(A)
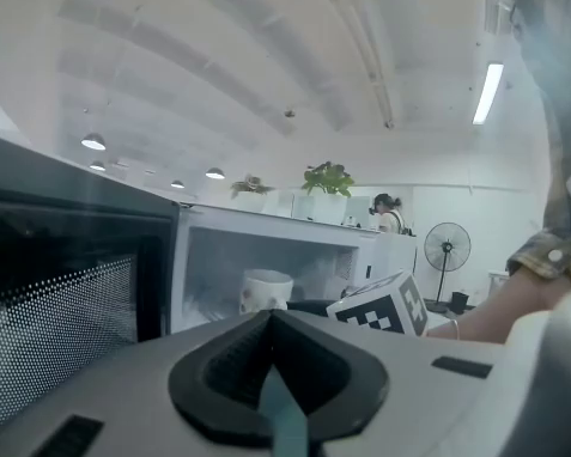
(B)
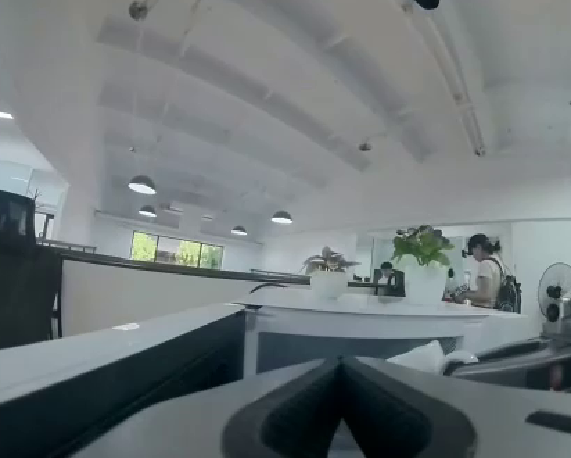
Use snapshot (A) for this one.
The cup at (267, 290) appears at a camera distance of 30 centimeters.
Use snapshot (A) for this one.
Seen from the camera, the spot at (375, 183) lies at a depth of 338 centimeters.
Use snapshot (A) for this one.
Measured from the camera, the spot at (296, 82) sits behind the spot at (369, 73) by 61 centimeters.
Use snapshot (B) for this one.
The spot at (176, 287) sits 74 centimeters from the camera.
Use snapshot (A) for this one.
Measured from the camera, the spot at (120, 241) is 11 centimeters away.
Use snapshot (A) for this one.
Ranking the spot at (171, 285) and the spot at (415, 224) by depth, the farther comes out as the spot at (415, 224).
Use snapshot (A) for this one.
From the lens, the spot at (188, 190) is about 519 centimeters away.
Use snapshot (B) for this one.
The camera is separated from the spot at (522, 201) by 189 centimeters.
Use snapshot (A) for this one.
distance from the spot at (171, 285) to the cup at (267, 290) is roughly 15 centimeters
